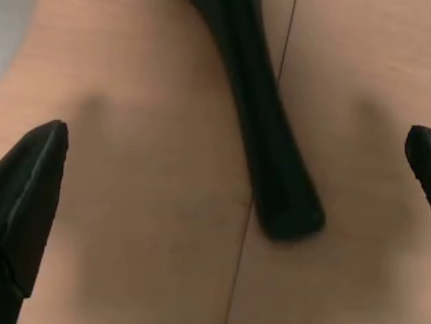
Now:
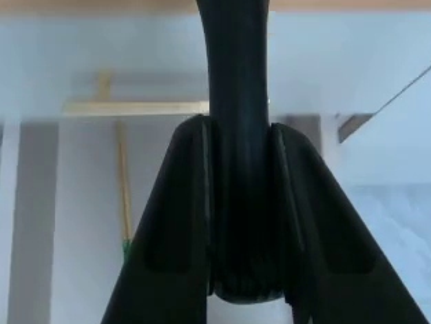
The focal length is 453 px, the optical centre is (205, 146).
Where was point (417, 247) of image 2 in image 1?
out of view
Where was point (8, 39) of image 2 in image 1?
out of view
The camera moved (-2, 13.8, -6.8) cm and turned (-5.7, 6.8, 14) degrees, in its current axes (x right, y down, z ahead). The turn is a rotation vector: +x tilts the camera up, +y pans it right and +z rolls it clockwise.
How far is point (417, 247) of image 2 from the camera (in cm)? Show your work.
Match in image 1: out of view, so can't triangulate
Depth ≈ 96.8 cm
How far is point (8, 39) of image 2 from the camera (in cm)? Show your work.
Match in image 1: out of view, so can't triangulate
Depth ≈ 30.1 cm
